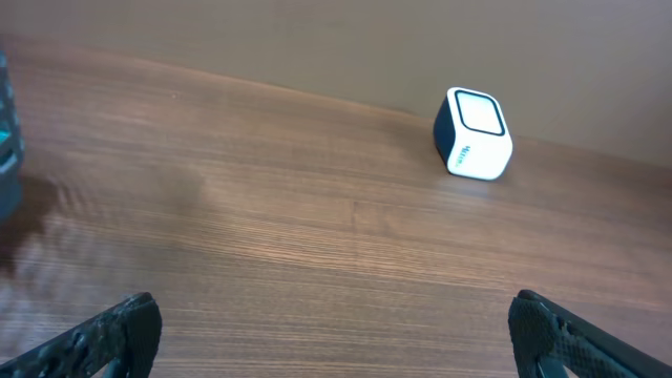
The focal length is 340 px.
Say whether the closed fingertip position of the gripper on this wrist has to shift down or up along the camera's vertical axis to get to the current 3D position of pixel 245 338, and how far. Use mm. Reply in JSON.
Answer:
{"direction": "down", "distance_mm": 73}

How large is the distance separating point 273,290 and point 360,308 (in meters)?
0.074

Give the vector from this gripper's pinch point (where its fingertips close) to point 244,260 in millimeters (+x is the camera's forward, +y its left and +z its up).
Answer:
(202, 80, -29)

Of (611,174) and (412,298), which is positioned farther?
(611,174)

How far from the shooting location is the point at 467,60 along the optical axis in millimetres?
571

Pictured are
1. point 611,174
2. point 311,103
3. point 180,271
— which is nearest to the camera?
point 180,271

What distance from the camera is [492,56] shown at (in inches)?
22.33

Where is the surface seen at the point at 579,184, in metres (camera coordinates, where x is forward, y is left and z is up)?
(0.561, -0.402, 0.009)

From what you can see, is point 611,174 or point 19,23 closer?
point 19,23

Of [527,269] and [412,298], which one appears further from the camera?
[527,269]

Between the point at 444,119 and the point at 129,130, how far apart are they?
42.3 cm

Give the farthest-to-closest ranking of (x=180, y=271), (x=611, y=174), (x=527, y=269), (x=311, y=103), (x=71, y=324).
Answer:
1. (x=611, y=174)
2. (x=311, y=103)
3. (x=527, y=269)
4. (x=180, y=271)
5. (x=71, y=324)

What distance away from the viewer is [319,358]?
0.245m

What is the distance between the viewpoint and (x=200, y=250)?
294 mm

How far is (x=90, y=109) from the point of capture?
0.420 meters

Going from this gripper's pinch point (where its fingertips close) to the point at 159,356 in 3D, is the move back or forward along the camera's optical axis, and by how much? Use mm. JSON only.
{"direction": "forward", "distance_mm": 127}

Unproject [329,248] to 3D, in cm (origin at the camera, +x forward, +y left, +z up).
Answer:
(33.0, 0.8, -5.7)

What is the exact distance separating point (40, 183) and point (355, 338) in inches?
12.52

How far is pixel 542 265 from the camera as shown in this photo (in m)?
0.382

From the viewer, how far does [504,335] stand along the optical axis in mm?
295

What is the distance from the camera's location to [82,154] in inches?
13.93

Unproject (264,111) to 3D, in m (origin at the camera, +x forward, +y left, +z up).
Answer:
(0.509, 0.109, 0.116)

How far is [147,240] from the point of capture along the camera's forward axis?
11.40 inches

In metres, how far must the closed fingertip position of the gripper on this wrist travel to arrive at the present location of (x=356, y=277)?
0.220

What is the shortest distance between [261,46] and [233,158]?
24.1 cm

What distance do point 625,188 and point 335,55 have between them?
0.552 m

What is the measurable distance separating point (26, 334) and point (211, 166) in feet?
0.709
